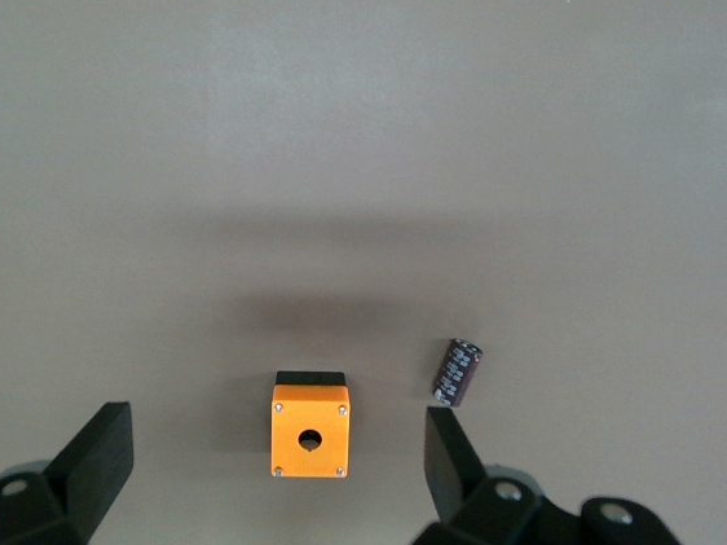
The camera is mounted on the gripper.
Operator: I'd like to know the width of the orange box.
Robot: ~7.0 cm
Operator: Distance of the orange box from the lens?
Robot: ~45.8 cm
